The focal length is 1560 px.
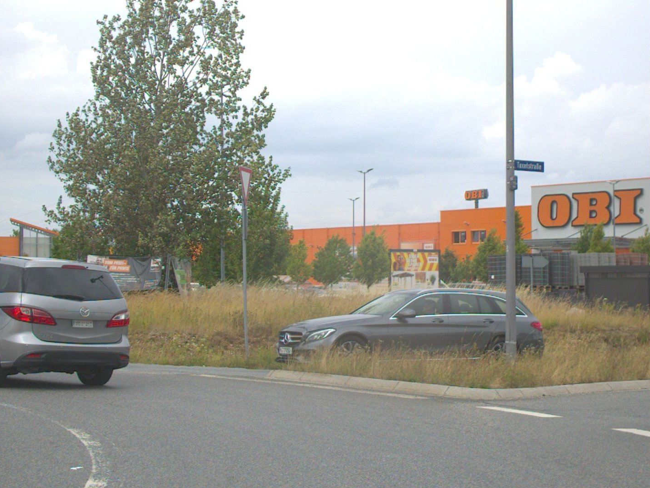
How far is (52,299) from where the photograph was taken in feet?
60.0

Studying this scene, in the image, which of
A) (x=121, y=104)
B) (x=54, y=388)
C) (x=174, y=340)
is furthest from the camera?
(x=121, y=104)

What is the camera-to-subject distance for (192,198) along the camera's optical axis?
145 feet

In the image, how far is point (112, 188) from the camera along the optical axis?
44.2 meters

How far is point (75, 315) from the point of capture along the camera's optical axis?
18327 mm

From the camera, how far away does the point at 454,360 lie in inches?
824

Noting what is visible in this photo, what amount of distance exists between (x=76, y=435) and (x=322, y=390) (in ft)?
23.5

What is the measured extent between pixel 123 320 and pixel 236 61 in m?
26.9

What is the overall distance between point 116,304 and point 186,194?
2639 centimetres

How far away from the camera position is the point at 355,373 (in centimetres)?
2193

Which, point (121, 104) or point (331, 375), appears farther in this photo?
point (121, 104)

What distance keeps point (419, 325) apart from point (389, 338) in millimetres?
631

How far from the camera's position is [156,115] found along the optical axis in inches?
1739

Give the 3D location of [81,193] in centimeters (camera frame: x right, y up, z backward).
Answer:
(-738, 152, -4749)

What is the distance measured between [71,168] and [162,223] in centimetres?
332

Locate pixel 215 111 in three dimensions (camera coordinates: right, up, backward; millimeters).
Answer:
(-3205, 3852, -45846)

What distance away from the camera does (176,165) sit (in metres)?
43.7

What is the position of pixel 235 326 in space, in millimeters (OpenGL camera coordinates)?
(-1879, -1718, -32689)

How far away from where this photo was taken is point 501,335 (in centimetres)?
2614

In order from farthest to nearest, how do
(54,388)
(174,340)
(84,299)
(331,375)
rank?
(174,340)
(331,375)
(54,388)
(84,299)

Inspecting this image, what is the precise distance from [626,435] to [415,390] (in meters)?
5.89

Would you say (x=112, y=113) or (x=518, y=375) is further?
(x=112, y=113)

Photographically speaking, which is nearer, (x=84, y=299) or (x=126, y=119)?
(x=84, y=299)
